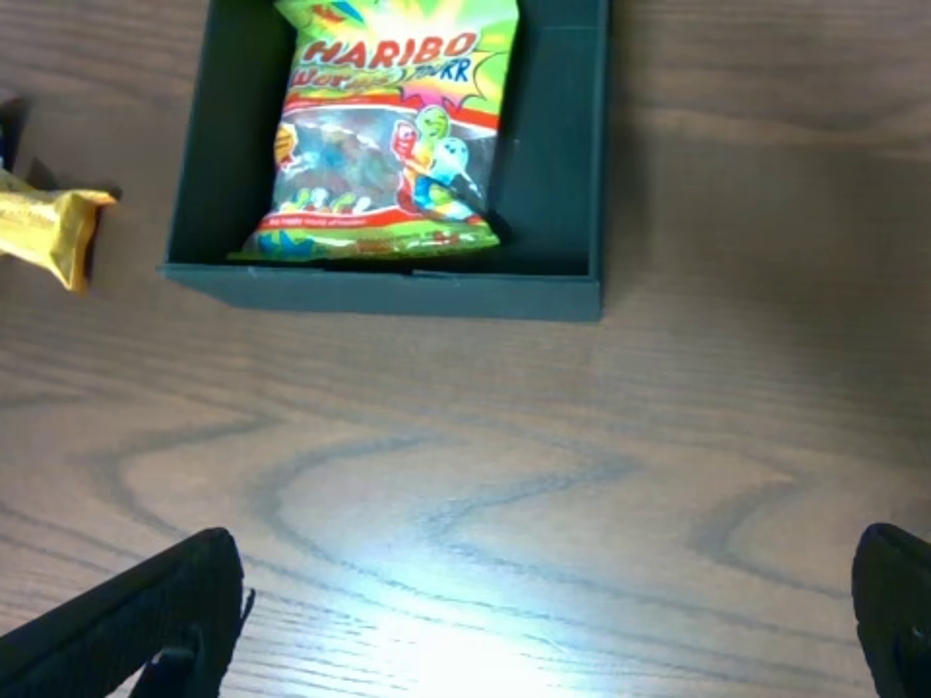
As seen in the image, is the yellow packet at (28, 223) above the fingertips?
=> yes
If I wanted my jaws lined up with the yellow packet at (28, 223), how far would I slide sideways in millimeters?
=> left: 285 millimeters
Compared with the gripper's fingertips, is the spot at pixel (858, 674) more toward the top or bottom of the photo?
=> bottom
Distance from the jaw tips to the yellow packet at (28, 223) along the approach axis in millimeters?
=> 269 millimeters
